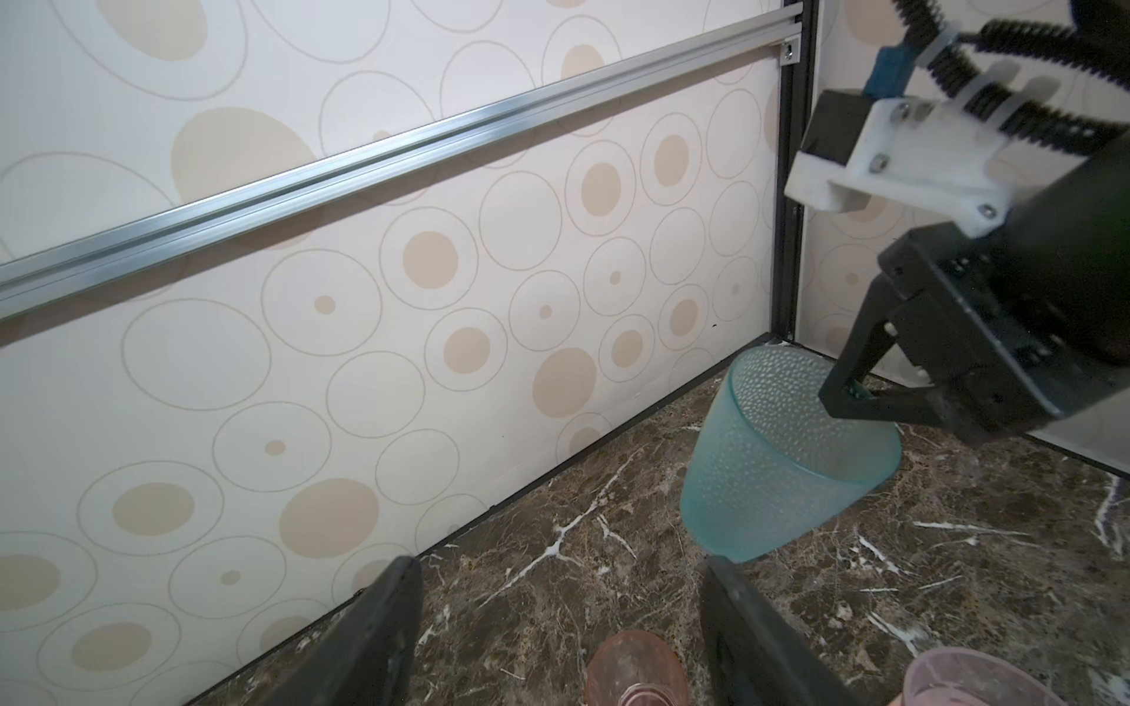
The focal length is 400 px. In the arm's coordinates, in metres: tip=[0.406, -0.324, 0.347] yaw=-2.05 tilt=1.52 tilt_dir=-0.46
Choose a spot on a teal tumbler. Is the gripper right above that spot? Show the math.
Teal tumbler: at (783, 464)
Where the gripper would land: below the picture
Offset right in the picture: about 0.092 m
Offset up in the picture: about 0.078 m
Picture right, in the arm's axes = (cos(yaw), sin(yaw)) = (cos(-2.05), sin(-2.05)) = (-0.461, -0.887)
Picture up, in the arm's axes = (-sin(yaw), cos(yaw)) = (0.887, -0.461)
Move = offset right * picture right + offset up * picture up = 0.092 * (-0.461, -0.887) + 0.078 * (0.887, -0.461) = (0.027, -0.118) m
Goal = tip + move = (0.406, -0.324) + (0.027, -0.118) = (0.433, -0.442) m
Distance to move = sqrt(0.027^2 + (-0.118)^2) = 0.121 m
Lined up (within 0.02 m)? 0.121 >= 0.02, so no
